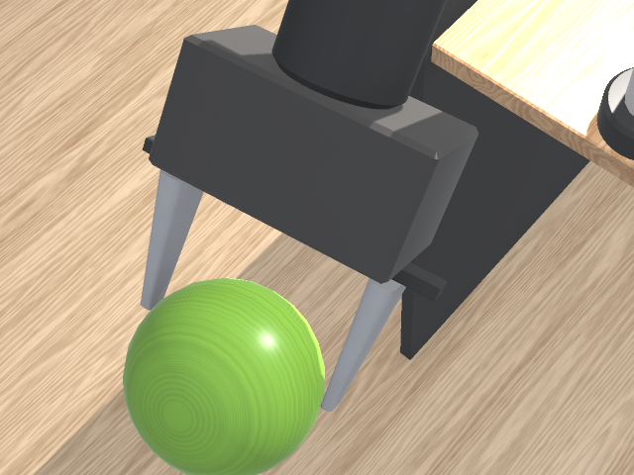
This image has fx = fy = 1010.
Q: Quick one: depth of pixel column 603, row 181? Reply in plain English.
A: The distance from the camera to pixel column 603, row 181 comes out to 1.72 metres.
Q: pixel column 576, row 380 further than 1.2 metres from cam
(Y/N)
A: Y
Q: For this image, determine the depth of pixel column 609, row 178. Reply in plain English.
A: From the viewpoint of this photo, pixel column 609, row 178 is 1.72 metres away.
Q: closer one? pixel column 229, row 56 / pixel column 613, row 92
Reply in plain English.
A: Out of pixel column 229, row 56 and pixel column 613, row 92, closest to the camera is pixel column 229, row 56.
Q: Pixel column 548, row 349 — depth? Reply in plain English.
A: Measured from the camera, pixel column 548, row 349 is 1.57 metres away.
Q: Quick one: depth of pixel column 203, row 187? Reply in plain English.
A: The distance between the lens and pixel column 203, row 187 is 0.36 metres.
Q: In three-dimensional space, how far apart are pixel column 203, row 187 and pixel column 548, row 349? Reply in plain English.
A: Going straight from pixel column 203, row 187 to pixel column 548, row 349 covers 1.29 metres.
